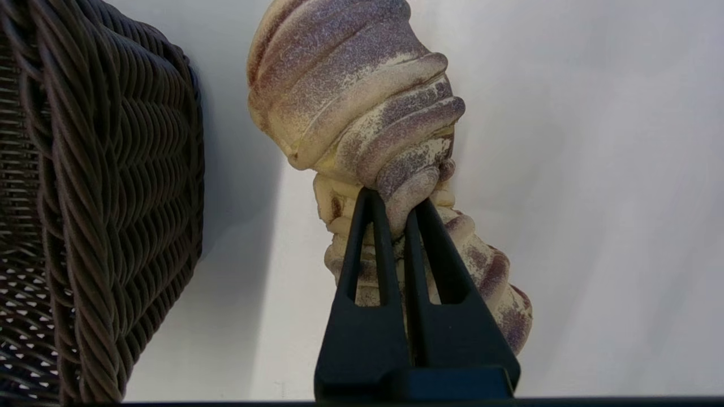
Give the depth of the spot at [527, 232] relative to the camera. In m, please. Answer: about 0.185 meters
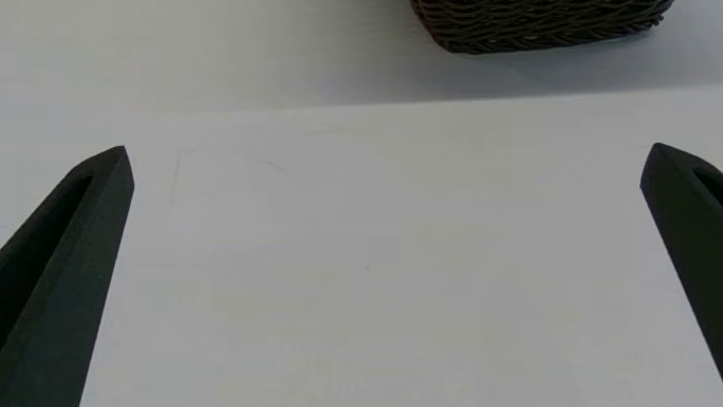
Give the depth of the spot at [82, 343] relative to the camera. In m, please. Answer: about 0.093 meters
